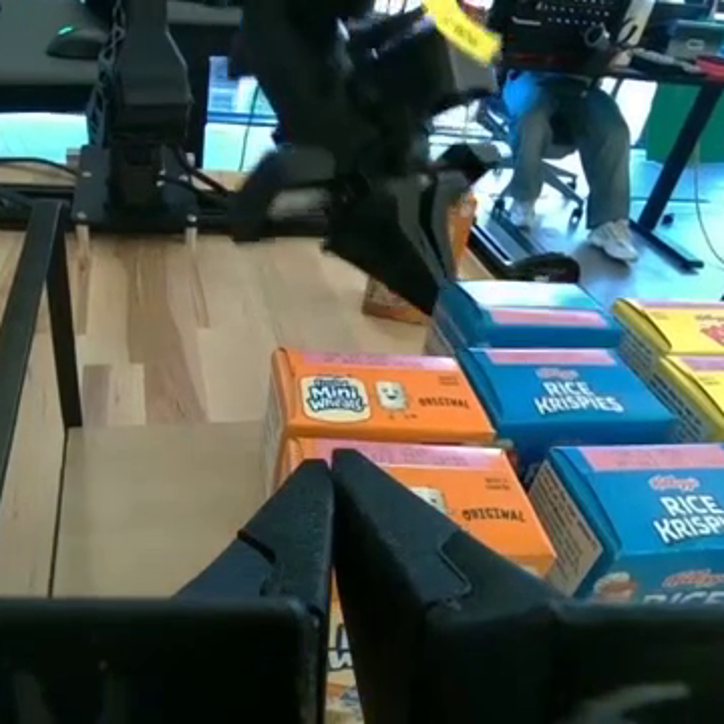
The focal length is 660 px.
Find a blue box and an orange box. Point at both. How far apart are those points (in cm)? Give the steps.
Blue box: pixel (521, 314), depth ≈ 27.9 cm
Orange box: pixel (387, 399), depth ≈ 22.3 cm
Gap across the image ≈ 7.5 cm
Depth gap = 27.9 − 22.3 = 5.6 cm
Straight-line distance = √(gap across the image² + depth gap²) = √(7.5² + 5.6²) = 9.4 cm
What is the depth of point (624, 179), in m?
3.046
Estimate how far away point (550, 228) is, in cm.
321.9
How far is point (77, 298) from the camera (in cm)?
56.1
